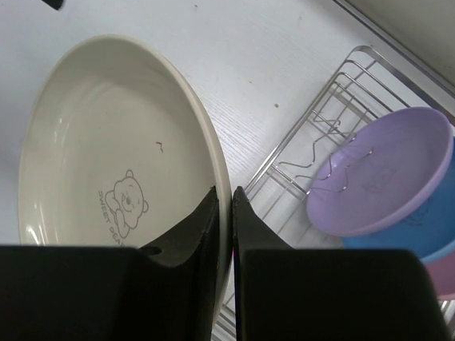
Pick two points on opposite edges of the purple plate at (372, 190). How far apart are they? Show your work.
Actual size: about 18.3 cm
Edges: (321, 229), (445, 117)
Size in the image = sqrt((445 - 321)^2 + (229 - 117)^2) = 167 px
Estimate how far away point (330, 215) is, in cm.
38.4
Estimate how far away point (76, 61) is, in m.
0.19
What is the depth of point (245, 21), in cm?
50.7
